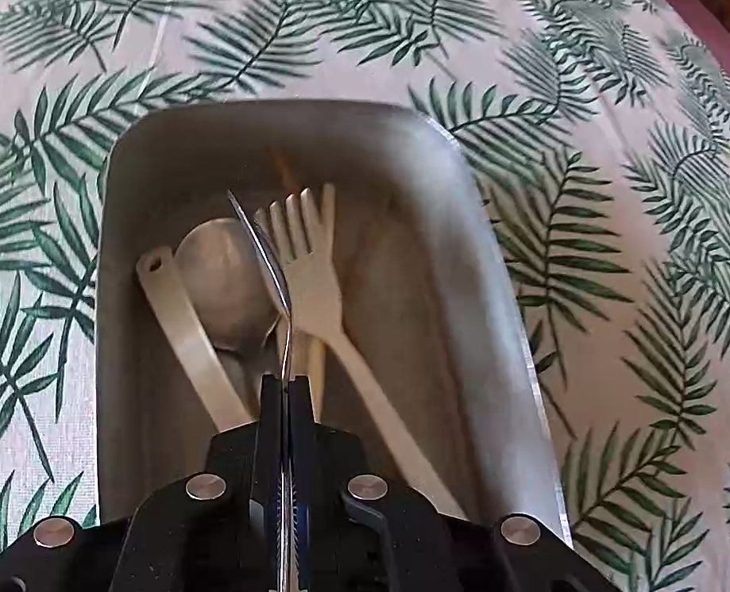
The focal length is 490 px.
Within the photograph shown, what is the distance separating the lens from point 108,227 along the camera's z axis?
0.421ft

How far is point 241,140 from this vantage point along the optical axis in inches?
6.68

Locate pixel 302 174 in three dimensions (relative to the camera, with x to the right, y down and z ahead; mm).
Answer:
(-25, -50, 193)

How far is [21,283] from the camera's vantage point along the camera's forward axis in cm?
16.2

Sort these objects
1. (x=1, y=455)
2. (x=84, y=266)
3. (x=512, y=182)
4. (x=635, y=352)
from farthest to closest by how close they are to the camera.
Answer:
(x=512, y=182) → (x=635, y=352) → (x=84, y=266) → (x=1, y=455)

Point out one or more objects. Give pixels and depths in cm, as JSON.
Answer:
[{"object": "metal tray", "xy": [462, 245], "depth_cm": 17.3}, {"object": "metal spoon", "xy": [266, 254], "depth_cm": 16.3}]

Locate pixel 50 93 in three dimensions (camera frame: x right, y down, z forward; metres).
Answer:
(-0.165, -0.109, 0.205)

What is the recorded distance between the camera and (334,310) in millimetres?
164

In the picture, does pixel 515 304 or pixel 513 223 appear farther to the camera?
pixel 513 223

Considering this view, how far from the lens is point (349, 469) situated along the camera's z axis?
9.1cm

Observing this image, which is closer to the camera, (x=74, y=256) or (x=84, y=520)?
(x=84, y=520)

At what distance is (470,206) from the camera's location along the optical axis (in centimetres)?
16.4

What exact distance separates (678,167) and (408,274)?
0.262m

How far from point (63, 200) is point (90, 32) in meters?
0.133

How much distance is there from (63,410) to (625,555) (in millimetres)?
241

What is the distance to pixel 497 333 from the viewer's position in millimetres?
155

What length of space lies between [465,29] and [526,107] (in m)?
0.081

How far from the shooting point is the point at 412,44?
28.4 cm
